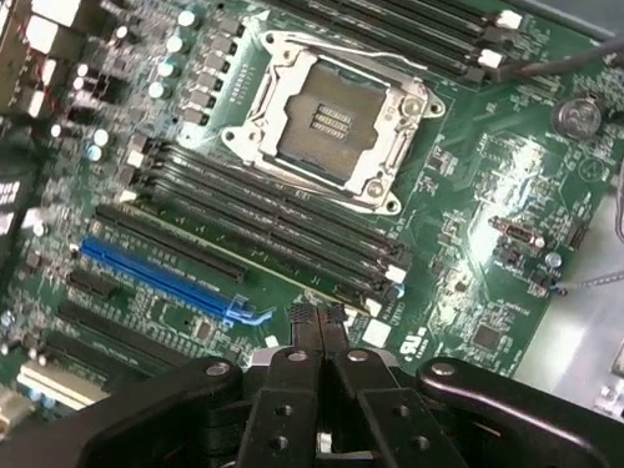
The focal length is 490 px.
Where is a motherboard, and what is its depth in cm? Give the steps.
Position in the image: (292, 127)
Edge pixels: (42, 134), (575, 250)
Span in pixels = sqrt((575 - 42)**2 + (250 - 134)**2) = 545 px
Real span ~ 29.8 cm
Distance = focal length * real span / span in pixels = 490 * 29.8 / 545 = 26.8 cm
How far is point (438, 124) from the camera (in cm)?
25.7
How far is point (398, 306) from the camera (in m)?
0.265
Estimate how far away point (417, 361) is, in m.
0.266
